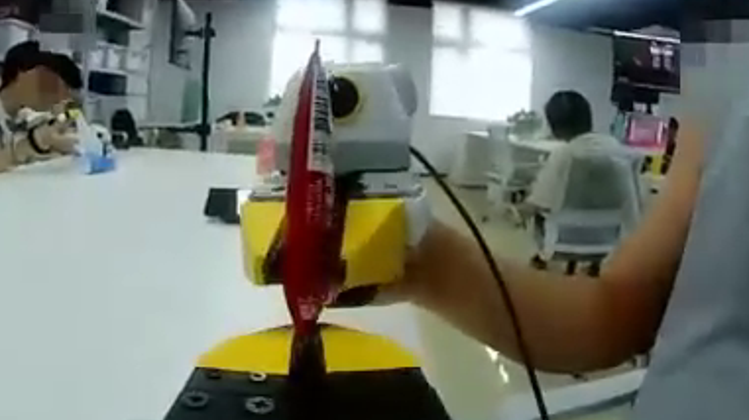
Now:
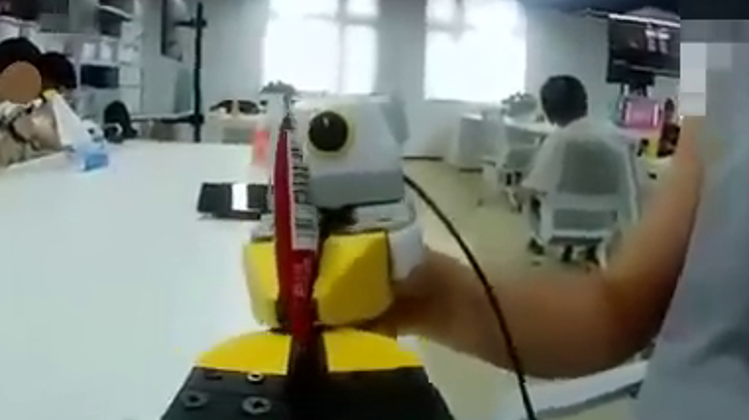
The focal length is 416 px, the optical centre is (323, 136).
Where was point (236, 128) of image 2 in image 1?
[242, 140]
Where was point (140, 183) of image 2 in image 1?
[146, 187]
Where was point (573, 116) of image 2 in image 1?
[577, 132]
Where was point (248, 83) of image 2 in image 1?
[254, 95]
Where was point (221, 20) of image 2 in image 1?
[228, 32]
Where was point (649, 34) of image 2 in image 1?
[654, 51]
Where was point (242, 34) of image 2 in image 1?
[249, 47]
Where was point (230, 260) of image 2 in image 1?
[233, 263]
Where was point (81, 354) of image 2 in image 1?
[84, 346]
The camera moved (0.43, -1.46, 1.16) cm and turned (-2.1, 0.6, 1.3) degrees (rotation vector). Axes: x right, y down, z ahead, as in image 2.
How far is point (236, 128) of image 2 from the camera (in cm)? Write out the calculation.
In image 1: (242, 140)
Lens distortion: small
Corrected for the turn = (242, 140) rotated by (2.1, -0.6, -1.3) degrees = (237, 127)
Shift in x = 237 - 236 = 1 px, too small to triangulate
Estimated depth ≈ 331.9 cm
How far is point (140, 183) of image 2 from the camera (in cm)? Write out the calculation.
In image 1: (146, 187)
Lens distortion: too large to triangulate
Estimated depth ≈ 109.4 cm
